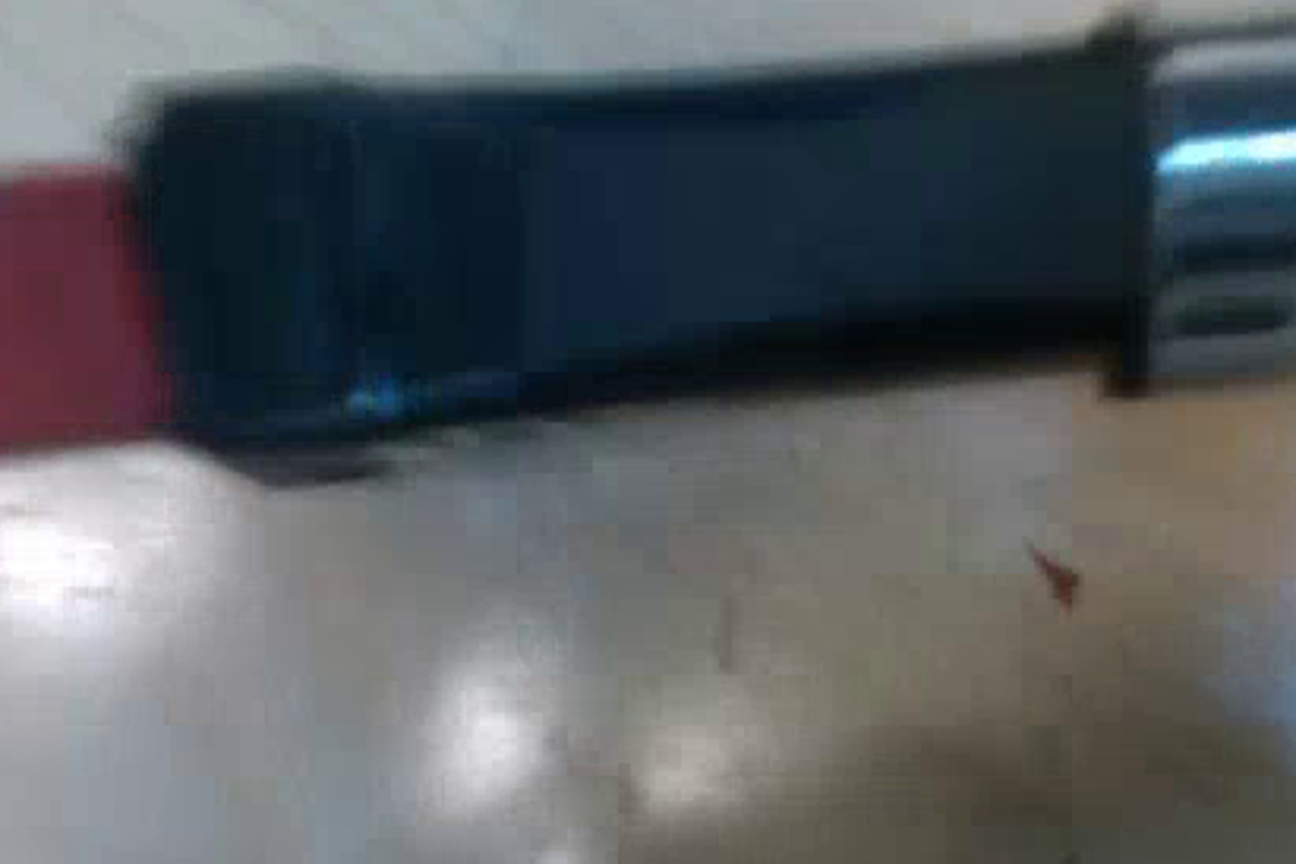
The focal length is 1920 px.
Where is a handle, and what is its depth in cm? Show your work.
Position in the image: (392, 263)
Edge pixels: (157, 287), (1147, 204)
Size in the image = sqrt((1147 - 157)**2 + (287 - 204)**2) = 993 px
True size ~ 6.8 cm
Distance = focal length * true size / size in the image = 1920 * 6.8 / 993 = 13.1 cm
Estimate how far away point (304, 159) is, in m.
0.131
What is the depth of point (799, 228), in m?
0.129
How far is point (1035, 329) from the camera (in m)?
0.132
